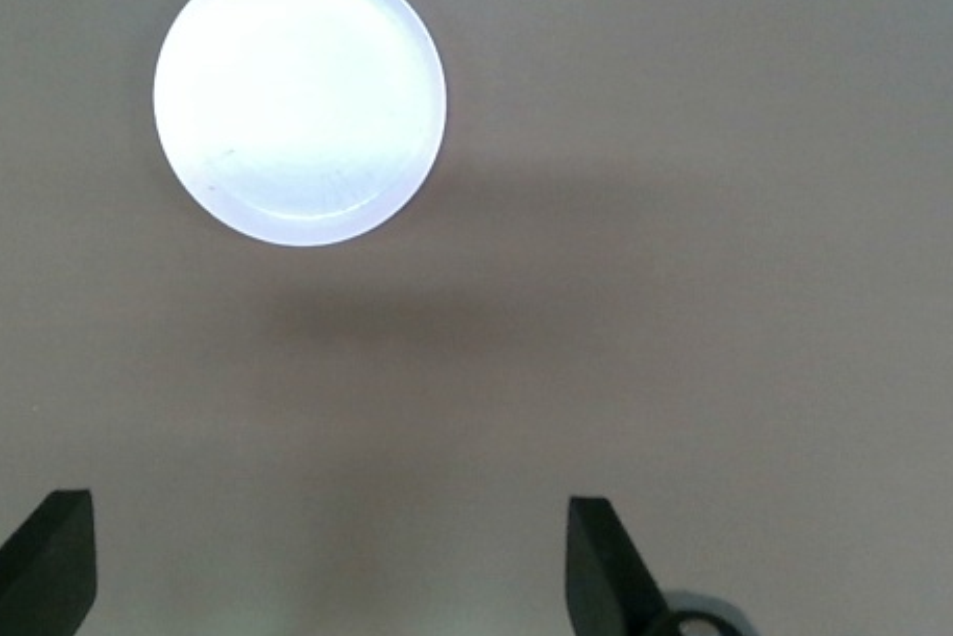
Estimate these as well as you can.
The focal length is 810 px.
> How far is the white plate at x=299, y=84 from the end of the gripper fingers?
38.9cm
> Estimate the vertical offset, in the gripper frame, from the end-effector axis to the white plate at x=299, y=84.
up: 10.6cm
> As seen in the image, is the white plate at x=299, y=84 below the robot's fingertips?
no
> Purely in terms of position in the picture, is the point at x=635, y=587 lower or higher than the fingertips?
lower
